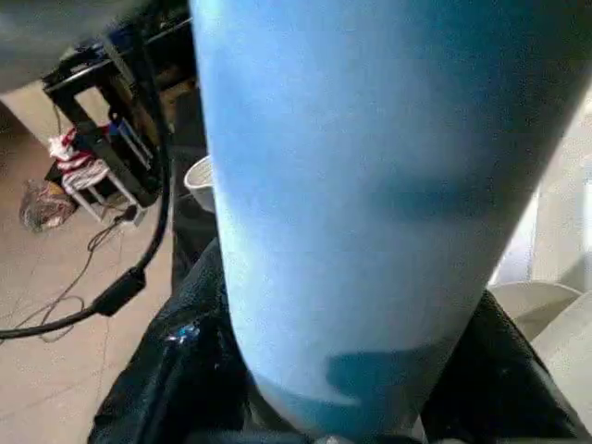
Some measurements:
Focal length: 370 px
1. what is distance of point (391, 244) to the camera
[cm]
4.9 cm.
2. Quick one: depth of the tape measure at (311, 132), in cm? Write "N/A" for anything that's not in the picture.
N/A
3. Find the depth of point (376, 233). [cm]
4.8 cm.
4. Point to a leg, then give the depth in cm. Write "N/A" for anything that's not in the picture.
(371, 185), 4.5 cm
